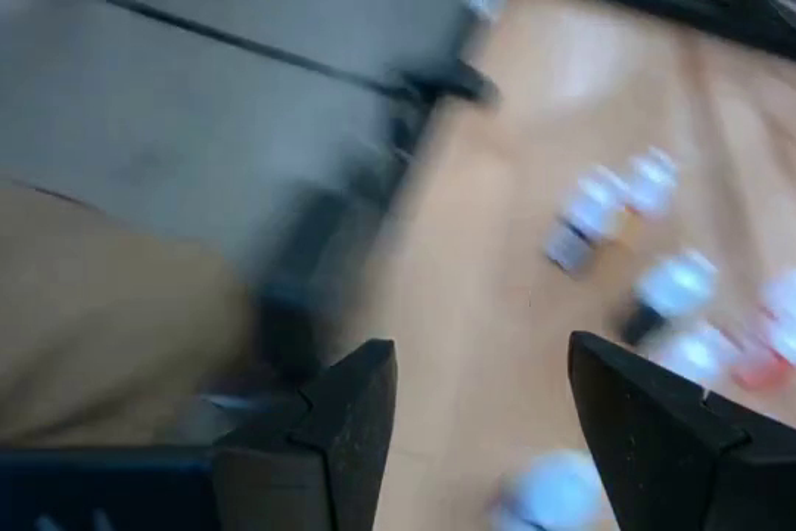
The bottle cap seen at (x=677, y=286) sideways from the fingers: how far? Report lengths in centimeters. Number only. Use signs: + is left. -7.4
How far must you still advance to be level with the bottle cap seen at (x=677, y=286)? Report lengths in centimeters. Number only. 6.0
